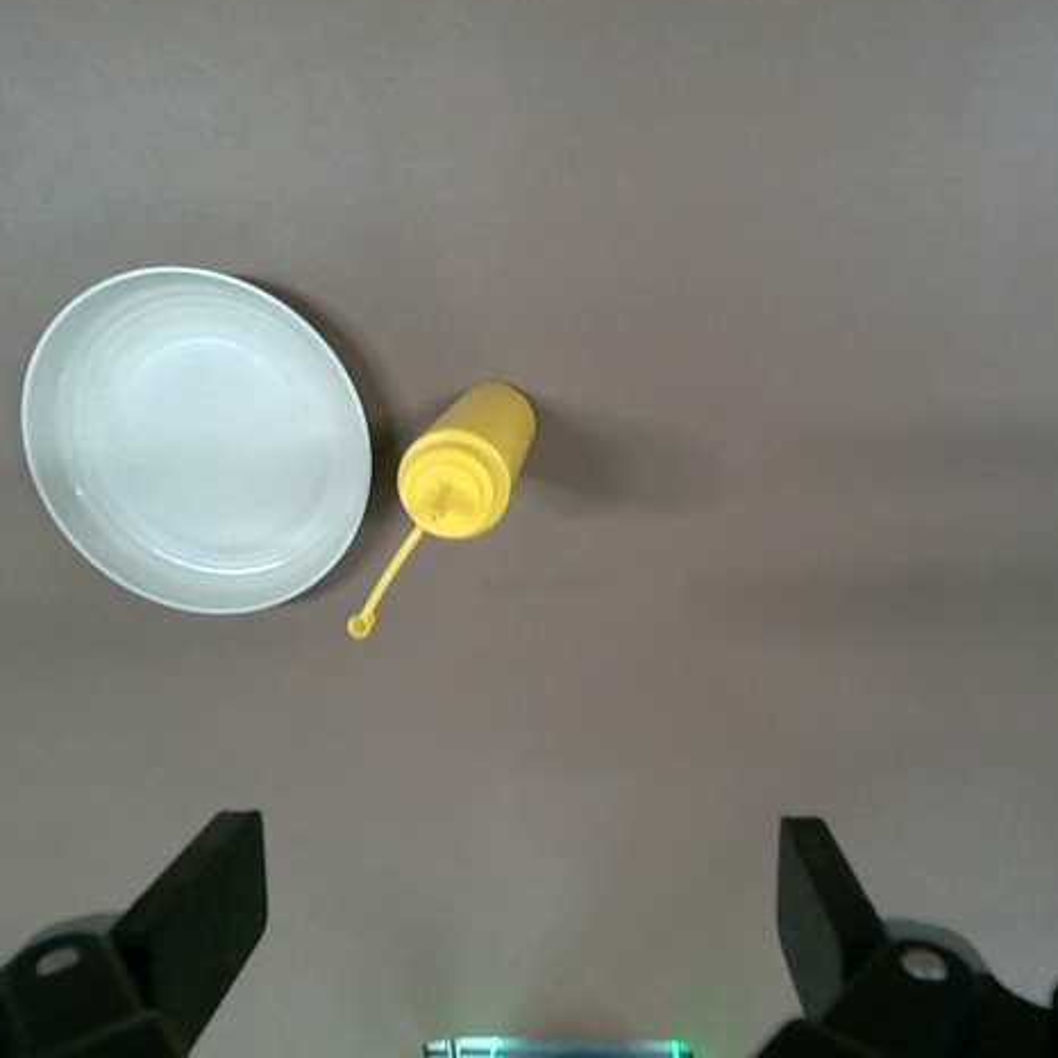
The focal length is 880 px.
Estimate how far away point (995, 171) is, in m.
0.449
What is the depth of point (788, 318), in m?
0.475
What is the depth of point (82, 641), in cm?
55.8
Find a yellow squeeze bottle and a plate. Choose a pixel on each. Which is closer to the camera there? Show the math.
Yellow squeeze bottle: pixel (462, 466), depth: about 35.8 cm
Plate: pixel (196, 432), depth: about 50.6 cm
Comparison: 35.8 < 50.6
Closer: yellow squeeze bottle
